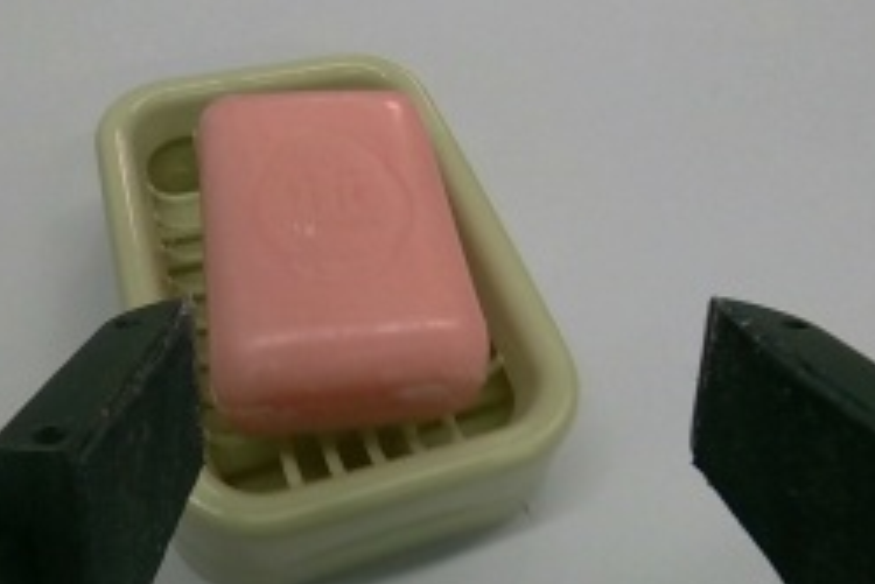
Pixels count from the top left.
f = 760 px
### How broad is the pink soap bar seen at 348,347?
5.3 cm

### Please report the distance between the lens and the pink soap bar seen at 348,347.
14.3 cm

